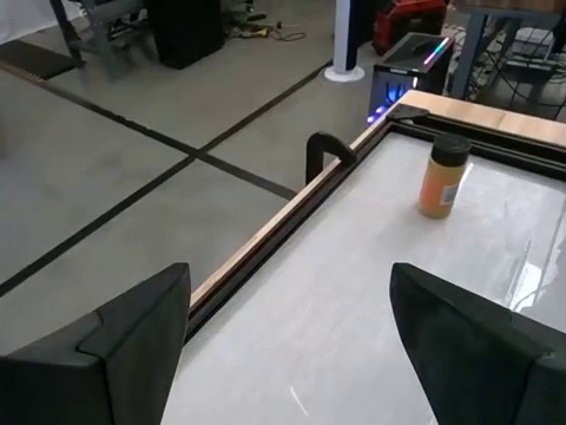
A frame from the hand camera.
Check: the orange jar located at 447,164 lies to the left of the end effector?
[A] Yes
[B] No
B

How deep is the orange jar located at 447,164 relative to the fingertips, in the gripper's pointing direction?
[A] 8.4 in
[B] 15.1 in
B

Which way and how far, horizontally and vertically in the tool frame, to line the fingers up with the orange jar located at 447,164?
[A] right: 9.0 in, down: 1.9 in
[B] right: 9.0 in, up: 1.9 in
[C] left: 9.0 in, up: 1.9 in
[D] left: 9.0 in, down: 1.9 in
A

